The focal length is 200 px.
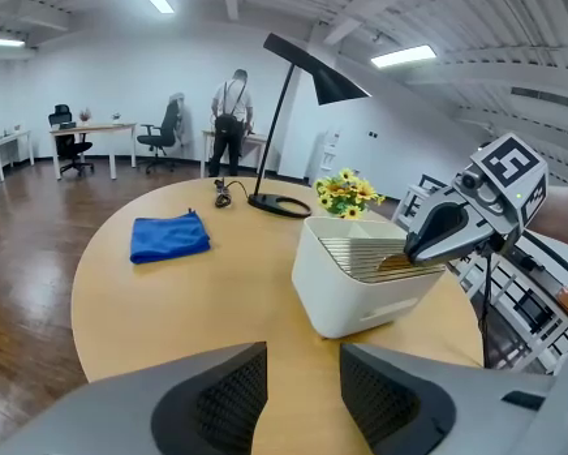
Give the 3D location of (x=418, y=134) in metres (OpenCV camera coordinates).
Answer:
(2.839, -2.062, 3.473)

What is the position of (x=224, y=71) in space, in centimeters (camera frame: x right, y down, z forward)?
(-106.3, -267.6, 288.2)

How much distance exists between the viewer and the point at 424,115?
3.304 m

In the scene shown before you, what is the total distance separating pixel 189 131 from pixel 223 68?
122.4cm

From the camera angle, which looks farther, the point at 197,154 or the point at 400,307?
the point at 197,154

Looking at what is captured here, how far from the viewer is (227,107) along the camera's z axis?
2664mm

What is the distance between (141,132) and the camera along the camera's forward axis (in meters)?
2.970

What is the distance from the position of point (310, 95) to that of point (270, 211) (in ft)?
11.827

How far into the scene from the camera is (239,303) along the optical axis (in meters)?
0.276

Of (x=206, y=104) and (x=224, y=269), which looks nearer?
(x=224, y=269)

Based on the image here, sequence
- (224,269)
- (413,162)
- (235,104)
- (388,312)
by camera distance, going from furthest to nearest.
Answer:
(413,162) → (235,104) → (224,269) → (388,312)

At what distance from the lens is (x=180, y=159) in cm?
340.5

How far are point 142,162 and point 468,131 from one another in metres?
7.078

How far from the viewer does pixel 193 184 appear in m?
0.635

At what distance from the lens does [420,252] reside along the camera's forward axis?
0.174 meters

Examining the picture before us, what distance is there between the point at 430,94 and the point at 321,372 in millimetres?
5196

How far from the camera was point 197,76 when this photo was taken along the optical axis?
284.2cm

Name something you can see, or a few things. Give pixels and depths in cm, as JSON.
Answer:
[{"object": "box", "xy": [352, 297], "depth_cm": 18.9}]
